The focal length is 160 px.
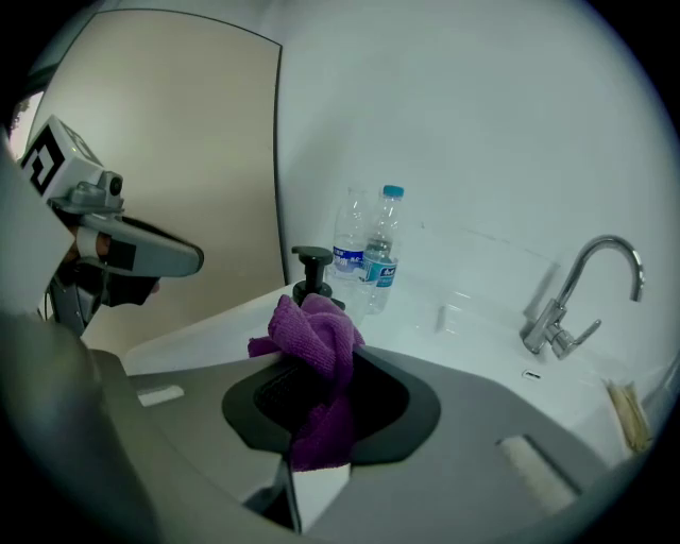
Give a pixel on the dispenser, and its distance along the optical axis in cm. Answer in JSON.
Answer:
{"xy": [311, 275], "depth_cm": 16.6}

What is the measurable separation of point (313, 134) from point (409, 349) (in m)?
0.63

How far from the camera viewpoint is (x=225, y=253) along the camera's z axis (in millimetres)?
471

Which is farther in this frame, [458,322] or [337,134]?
[337,134]

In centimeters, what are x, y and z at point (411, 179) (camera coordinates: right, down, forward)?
(16.4, -20.4, 31.9)

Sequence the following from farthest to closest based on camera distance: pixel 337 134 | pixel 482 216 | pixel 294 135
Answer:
1. pixel 294 135
2. pixel 337 134
3. pixel 482 216

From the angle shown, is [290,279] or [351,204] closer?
[351,204]

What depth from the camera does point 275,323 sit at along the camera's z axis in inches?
3.35

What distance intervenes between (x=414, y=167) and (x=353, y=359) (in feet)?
1.29

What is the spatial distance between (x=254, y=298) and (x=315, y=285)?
1.649ft

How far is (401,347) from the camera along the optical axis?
0.789ft

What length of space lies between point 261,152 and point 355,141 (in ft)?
1.20

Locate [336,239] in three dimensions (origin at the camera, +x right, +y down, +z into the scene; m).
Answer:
(-0.006, -0.055, 0.300)

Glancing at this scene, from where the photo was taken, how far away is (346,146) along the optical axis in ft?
1.25

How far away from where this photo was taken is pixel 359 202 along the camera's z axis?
26.3cm

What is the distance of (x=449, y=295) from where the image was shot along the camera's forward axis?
0.33 m

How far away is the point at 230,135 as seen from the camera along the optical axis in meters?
0.39

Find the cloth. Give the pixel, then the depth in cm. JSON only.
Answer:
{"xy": [313, 334], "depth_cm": 8.5}

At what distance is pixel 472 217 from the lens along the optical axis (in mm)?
269
